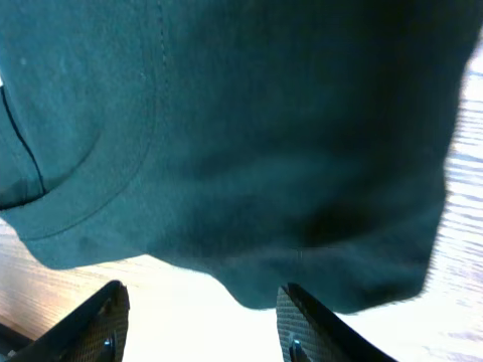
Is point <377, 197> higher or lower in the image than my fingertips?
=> In the image, point <377, 197> appears higher than the fingertips.
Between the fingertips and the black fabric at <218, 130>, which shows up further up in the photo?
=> The black fabric at <218, 130> is further up in the photo.
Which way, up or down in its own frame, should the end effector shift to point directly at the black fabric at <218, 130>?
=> It's up in the gripper's frame.
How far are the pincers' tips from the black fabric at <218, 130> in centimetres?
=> My estimate: 8.5 centimeters.
